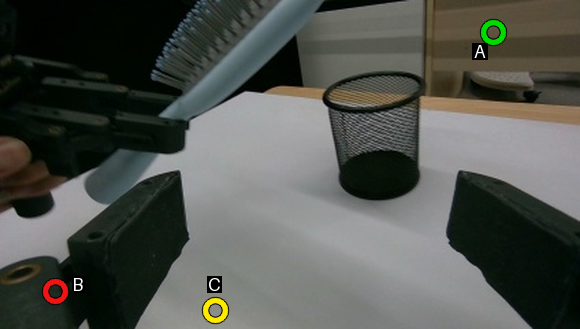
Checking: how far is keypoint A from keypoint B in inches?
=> 59.4 inches.
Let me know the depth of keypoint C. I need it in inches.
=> 8.7 inches.
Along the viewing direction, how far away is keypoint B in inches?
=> 2.0 inches.
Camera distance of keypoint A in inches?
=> 46.1 inches.
